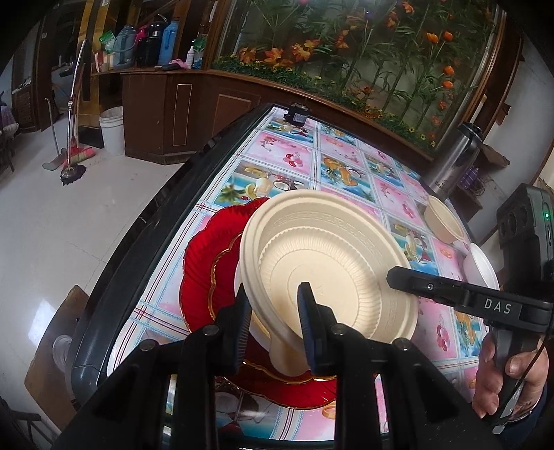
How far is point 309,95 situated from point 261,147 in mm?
1000

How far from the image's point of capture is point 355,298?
16.8cm

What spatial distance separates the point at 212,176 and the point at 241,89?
116.2cm

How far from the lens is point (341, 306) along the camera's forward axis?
0.525 feet

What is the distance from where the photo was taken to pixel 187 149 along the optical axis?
1442 mm

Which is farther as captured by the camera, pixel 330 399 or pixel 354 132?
pixel 354 132

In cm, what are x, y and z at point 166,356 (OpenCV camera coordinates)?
(-4.2, 4.7, 6.3)

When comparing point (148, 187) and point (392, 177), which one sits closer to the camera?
point (392, 177)

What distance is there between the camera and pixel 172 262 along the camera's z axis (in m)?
0.193

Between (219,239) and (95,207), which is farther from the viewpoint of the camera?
(95,207)

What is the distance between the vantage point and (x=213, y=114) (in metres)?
1.245

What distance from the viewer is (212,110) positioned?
122.7 centimetres

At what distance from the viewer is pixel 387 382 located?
0.056m

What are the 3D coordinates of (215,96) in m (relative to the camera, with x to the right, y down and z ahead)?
(-0.399, -0.898, 1.147)

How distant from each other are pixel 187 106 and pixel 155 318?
58.03 inches

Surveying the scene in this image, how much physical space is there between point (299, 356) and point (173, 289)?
131mm

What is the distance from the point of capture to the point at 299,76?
1.075m
